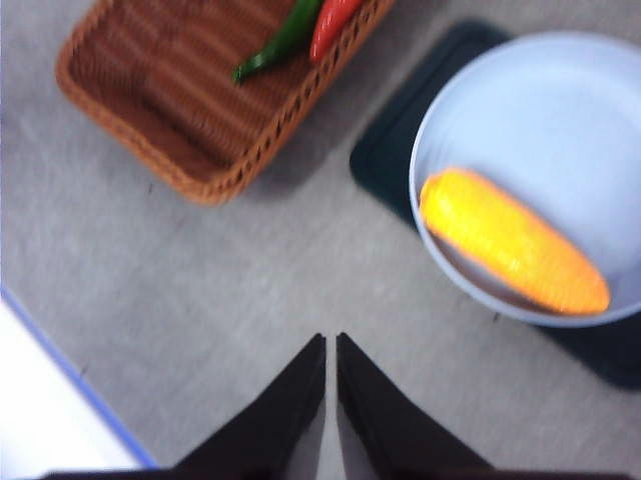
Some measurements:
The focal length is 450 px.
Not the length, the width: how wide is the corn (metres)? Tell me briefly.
roughly 0.049 m

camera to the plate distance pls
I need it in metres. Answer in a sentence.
That's 0.346 m.

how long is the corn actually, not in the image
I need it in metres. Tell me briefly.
0.140 m, roughly.

